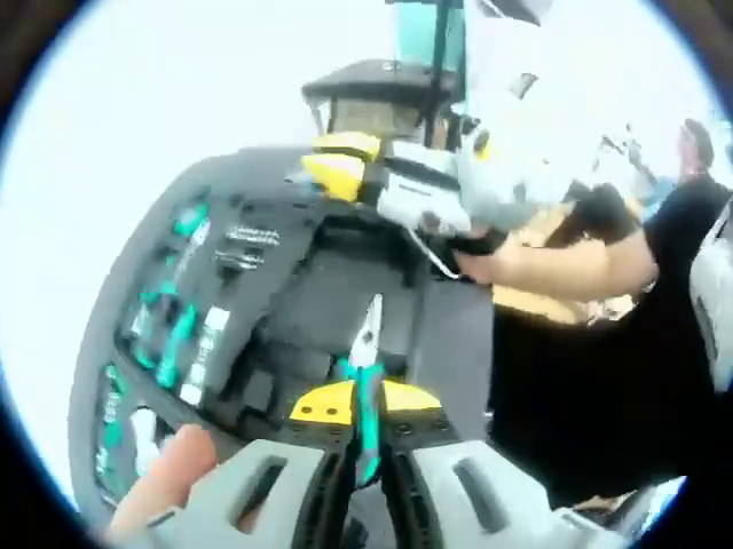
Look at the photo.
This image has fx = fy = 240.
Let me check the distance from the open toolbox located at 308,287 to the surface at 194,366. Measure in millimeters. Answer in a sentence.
distance from the open toolbox located at 308,287 to the surface at 194,366 is roughly 143 millimeters
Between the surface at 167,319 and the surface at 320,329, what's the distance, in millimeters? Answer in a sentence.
Measured in 3D, the distance from the surface at 167,319 to the surface at 320,329 is 188 millimeters.
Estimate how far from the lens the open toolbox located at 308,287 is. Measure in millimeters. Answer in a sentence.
From the viewpoint of this photo, the open toolbox located at 308,287 is 222 millimeters away.
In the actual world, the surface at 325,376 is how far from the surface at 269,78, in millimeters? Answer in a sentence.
The distance from the surface at 325,376 to the surface at 269,78 is 990 millimeters.
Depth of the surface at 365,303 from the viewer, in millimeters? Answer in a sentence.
The estimated depth of the surface at 365,303 from the camera is 212 millimeters.
